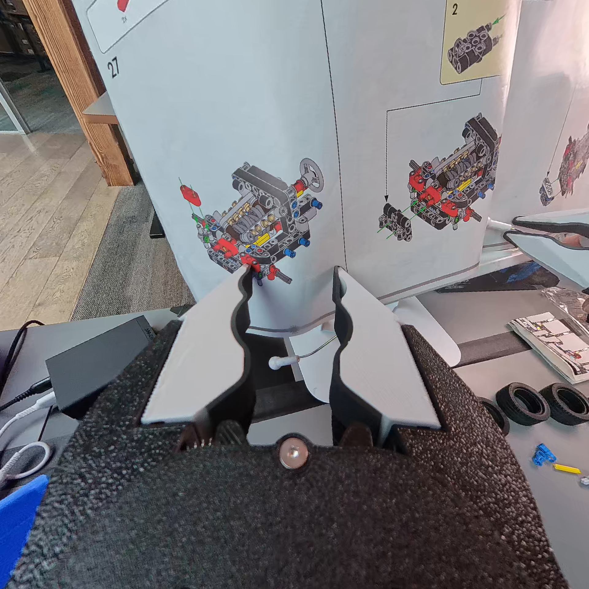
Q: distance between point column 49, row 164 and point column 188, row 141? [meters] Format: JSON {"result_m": 3.045}
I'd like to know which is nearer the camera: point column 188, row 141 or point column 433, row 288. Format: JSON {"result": "point column 188, row 141"}
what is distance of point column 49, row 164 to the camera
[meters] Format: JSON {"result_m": 2.121}
